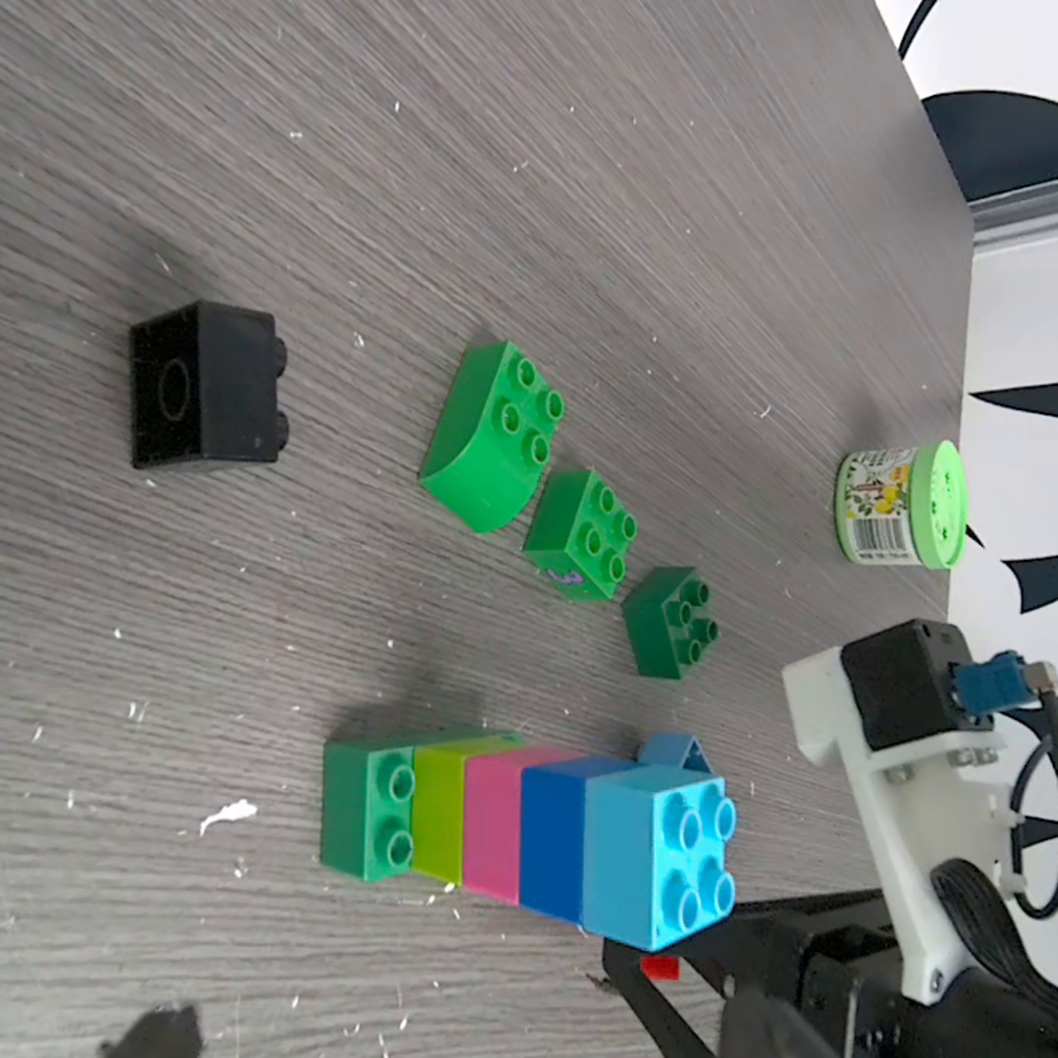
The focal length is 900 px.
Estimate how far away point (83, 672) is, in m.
0.200
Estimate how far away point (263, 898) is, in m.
0.233
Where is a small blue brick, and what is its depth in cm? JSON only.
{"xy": [555, 787], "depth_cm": 21.3}
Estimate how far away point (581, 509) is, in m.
0.306
